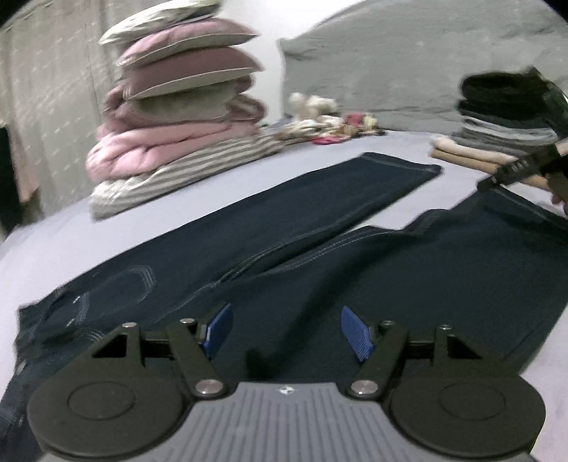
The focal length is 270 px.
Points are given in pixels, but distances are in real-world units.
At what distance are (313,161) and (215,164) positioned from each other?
29.6cm

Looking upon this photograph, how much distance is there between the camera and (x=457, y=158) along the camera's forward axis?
1.632 feet

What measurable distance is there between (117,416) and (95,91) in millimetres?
2591

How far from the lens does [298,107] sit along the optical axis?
1033mm

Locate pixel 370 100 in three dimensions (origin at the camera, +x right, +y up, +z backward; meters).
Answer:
(0.365, 0.625, -0.980)

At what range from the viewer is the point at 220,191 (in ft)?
1.94

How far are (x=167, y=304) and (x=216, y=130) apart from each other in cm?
69.8

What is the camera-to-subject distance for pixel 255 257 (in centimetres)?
28.6

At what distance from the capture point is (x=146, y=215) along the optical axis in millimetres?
568

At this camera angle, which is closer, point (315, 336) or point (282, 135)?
point (315, 336)

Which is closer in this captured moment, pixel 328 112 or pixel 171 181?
pixel 171 181

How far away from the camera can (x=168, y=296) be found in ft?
0.85

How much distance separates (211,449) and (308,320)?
16.8 centimetres

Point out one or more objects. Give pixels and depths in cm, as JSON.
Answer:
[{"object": "jeans", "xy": [318, 227], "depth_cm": 33.2}, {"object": "bed", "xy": [107, 227], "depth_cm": 56.6}, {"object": "striped folded blanket", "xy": [177, 174], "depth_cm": 69.5}]

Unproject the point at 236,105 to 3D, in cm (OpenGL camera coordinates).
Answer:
(-17.2, 48.6, -81.7)

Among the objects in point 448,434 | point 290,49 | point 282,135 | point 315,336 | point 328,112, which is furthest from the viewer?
point 290,49

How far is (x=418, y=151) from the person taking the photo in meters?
0.62

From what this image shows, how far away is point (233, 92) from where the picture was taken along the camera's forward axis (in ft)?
2.54
